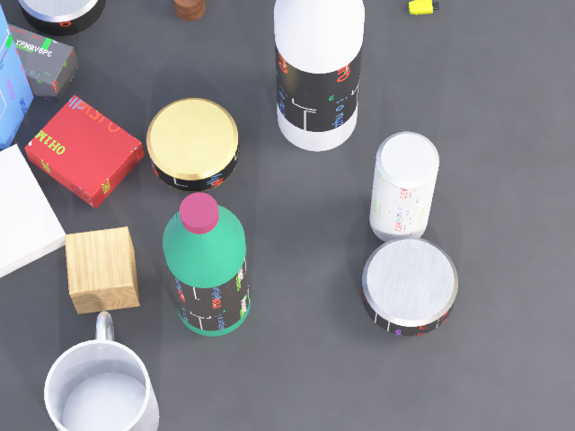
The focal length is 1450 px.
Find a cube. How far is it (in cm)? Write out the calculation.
Position in the image: (101, 270)
Endpoints: (96, 231), (106, 309)
Size in the image = sqrt((106 - 96)**2 + (309 - 231)**2) = 79 px
Actual size ~ 7.4 cm
Depth = focal length * actual size / size in the image = 1450 * 7.4 / 79 = 135.8 cm
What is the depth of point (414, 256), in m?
1.284
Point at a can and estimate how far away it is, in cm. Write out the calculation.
Position in the image: (409, 286)
Endpoints: (409, 237), (409, 336)
Size in the image = 336 - 237 = 99 px
Actual size ~ 8.8 cm
Depth = focal length * actual size / size in the image = 1450 * 8.8 / 99 = 128.9 cm
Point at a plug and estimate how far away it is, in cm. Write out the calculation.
Position in the image: (422, 6)
Endpoints: (409, 7), (438, 7)
Size in the image = 438 - 409 = 29 px
Actual size ~ 2.9 cm
Depth = focal length * actual size / size in the image = 1450 * 2.9 / 29 = 145.0 cm
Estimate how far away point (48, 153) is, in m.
1.335
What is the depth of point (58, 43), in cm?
137.1
